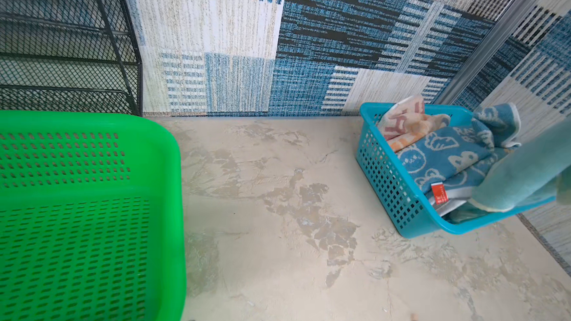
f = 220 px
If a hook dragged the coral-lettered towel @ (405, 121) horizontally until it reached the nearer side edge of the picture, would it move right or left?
right
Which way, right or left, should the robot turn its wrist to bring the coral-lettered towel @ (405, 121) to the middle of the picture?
right
